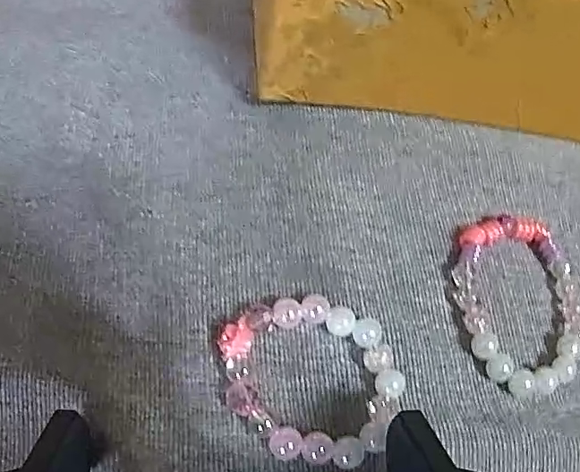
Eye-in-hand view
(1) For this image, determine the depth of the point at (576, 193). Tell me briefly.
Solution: About 0.185 m.
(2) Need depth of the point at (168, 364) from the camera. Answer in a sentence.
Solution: It's roughly 0.132 m from the lens.
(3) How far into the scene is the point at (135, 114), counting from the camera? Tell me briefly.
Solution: 0.175 m, roughly.
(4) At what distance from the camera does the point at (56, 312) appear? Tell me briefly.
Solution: Roughly 0.135 m.
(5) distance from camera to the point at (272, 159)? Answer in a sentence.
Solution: That's 0.172 m.
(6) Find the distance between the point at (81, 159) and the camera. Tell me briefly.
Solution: 0.162 m from the camera.
